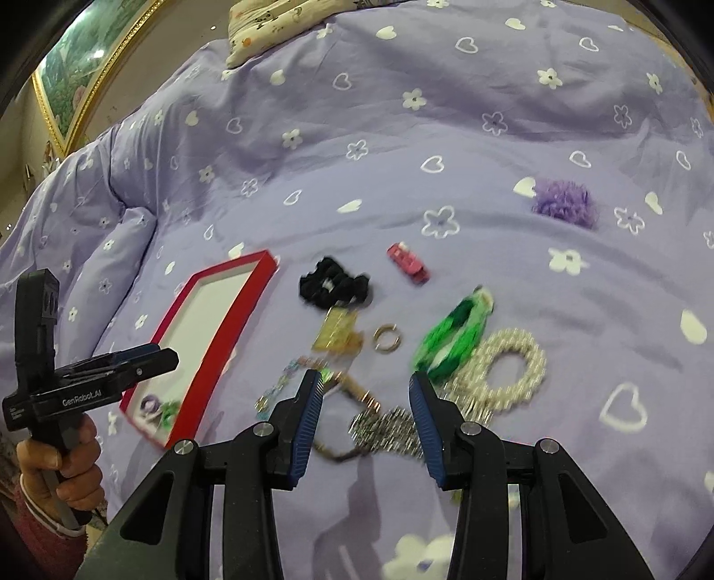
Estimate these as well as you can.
Find the depth of the spot at pixel (541, 431).
5.1 in

Find the depth of the spot at pixel (360, 180).
15.6 in

Find the depth of the spot at pixel (598, 328).
5.9 in

Find the depth of the spot at pixel (561, 316).
6.7 in

Find the depth of the spot at pixel (566, 429).
4.8 in

